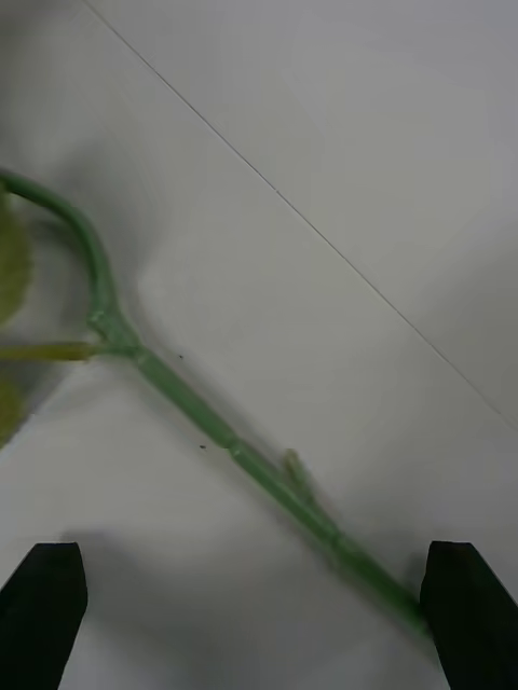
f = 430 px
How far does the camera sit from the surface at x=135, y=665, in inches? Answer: 4.3 in.
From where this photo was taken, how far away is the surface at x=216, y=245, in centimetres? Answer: 10.3 cm.
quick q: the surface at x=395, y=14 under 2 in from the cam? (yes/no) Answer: No.
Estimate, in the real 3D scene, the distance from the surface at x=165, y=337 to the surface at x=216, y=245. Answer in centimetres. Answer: 2.6 cm.
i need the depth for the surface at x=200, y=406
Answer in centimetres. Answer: 10.4 cm.
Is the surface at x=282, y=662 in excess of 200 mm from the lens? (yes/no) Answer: No.
